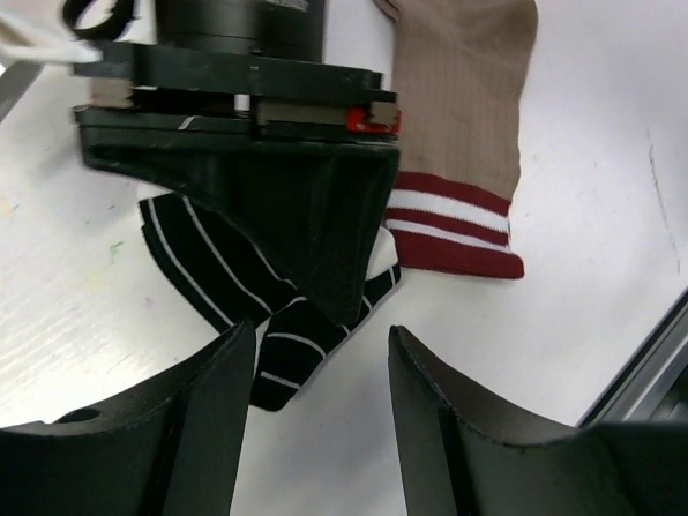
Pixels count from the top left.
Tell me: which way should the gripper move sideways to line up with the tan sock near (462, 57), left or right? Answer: right
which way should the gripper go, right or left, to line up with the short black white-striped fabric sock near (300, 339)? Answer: left
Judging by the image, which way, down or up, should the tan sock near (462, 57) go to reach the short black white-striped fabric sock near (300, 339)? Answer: down
